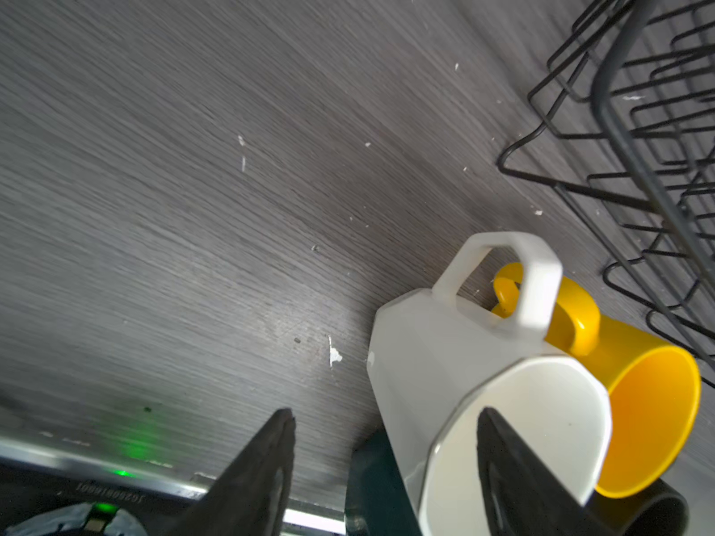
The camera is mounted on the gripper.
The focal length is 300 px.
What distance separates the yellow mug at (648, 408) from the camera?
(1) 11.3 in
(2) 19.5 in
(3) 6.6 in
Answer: 3
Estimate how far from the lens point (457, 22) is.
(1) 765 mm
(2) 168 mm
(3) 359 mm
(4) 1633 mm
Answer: 2
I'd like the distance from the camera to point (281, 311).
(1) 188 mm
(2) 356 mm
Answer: 1
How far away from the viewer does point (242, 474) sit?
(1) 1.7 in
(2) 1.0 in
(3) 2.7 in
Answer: 3
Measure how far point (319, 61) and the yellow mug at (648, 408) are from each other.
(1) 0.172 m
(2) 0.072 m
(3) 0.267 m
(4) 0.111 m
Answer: 3
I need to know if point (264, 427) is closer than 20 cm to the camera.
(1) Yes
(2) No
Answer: 1
